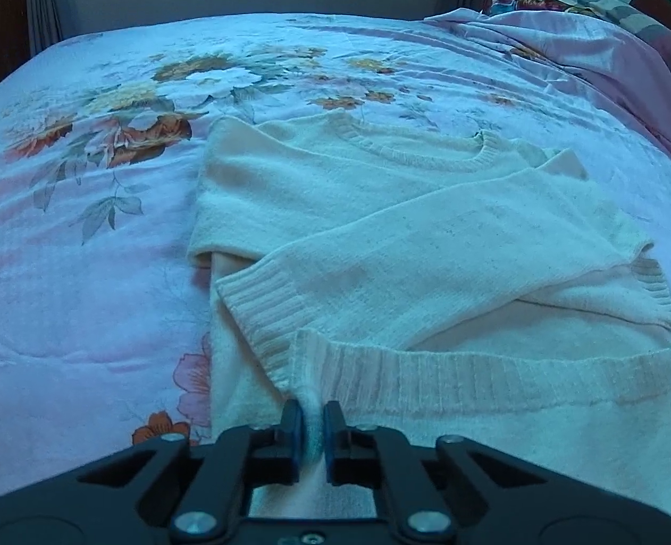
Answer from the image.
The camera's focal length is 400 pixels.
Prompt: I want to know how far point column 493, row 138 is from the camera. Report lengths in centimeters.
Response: 39.5 centimeters or so.

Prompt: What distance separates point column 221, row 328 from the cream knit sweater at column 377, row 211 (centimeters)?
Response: I'd say 13.6 centimeters.

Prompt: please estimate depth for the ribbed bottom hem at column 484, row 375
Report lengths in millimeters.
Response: The ribbed bottom hem at column 484, row 375 sits about 175 millimeters away.

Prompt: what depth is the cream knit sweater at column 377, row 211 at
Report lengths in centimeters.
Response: 27.0 centimeters, roughly.

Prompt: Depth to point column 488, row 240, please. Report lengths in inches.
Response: About 10.1 inches from the camera.

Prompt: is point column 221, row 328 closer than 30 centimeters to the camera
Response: yes

